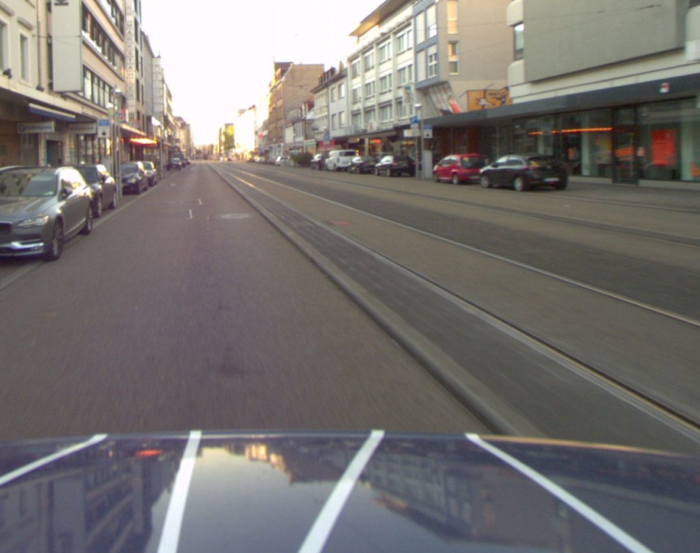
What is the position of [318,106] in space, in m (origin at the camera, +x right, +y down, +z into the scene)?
(-4.33, -23.54, 74.44)

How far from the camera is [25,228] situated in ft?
22.8

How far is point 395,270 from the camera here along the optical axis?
784 centimetres

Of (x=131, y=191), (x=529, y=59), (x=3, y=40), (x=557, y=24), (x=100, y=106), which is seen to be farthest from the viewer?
(x=100, y=106)

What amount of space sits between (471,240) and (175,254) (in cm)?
508

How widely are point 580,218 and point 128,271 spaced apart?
11112 mm

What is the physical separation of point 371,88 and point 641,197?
125 ft

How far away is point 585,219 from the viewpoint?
48.3 feet

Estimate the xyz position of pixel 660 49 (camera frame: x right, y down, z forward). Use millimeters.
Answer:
(10531, -8147, 21547)

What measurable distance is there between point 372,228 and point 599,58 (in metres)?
17.6

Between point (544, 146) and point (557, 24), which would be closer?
point (557, 24)

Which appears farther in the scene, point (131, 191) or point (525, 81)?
point (525, 81)

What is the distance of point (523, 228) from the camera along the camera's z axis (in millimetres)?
11983

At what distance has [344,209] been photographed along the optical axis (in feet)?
50.7

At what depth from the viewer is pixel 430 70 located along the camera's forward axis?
3956 centimetres

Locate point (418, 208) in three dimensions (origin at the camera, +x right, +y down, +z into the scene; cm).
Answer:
(172, -192, 1584)

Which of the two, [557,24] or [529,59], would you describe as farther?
[529,59]

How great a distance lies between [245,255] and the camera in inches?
357

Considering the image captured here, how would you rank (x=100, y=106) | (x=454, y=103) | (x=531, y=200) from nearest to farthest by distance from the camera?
(x=531, y=200), (x=100, y=106), (x=454, y=103)

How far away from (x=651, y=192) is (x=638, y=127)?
3665mm

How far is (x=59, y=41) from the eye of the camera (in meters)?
19.6

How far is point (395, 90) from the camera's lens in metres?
46.3

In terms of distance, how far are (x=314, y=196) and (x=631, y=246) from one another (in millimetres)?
11427
